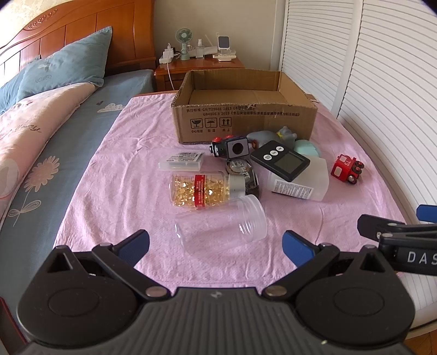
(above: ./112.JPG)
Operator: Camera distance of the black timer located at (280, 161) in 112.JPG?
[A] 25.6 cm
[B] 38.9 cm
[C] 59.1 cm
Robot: [A]
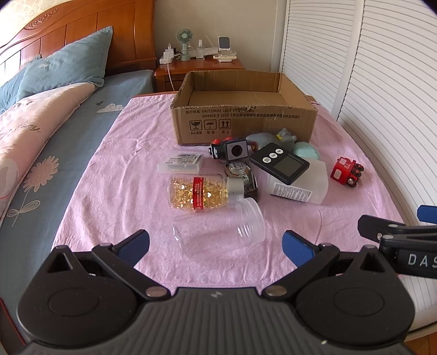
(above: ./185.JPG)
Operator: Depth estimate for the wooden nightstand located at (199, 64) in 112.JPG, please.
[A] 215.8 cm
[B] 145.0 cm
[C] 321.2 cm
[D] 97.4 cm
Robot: [D]
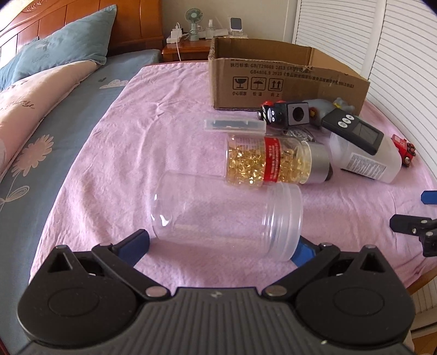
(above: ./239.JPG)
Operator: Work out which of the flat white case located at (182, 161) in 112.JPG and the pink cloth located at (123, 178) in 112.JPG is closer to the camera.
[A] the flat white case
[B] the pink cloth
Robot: [A]
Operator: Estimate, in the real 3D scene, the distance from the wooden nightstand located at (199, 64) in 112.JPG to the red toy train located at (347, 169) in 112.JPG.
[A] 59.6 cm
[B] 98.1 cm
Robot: [B]
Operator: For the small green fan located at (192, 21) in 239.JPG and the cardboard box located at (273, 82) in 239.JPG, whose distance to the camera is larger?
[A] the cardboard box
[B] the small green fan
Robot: [B]
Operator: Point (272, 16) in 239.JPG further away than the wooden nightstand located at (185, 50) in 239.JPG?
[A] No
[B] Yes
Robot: [B]
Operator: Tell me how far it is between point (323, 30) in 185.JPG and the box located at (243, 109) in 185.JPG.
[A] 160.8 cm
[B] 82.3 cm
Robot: [B]
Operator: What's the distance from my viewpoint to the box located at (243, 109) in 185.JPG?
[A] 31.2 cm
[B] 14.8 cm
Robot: [A]
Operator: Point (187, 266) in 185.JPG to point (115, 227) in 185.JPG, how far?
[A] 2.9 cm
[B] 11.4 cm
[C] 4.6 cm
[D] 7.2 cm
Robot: [B]
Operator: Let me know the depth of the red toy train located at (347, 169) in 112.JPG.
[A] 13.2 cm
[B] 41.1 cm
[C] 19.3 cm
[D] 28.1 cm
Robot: [D]
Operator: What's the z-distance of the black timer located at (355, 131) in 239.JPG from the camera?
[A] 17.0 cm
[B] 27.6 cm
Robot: [A]
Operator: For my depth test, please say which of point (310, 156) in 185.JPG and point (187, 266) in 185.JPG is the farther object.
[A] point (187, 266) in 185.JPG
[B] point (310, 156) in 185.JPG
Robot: [B]
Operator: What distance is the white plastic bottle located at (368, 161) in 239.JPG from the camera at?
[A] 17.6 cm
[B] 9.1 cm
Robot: [A]
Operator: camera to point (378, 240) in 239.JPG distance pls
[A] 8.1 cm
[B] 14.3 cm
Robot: [B]
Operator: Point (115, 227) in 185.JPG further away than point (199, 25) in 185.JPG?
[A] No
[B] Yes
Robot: [A]
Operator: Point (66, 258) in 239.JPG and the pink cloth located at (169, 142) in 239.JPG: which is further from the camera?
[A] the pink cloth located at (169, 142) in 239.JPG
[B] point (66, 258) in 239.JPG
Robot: [A]
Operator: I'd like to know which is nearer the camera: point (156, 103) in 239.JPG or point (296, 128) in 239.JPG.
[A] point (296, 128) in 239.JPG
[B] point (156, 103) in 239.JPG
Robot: [A]
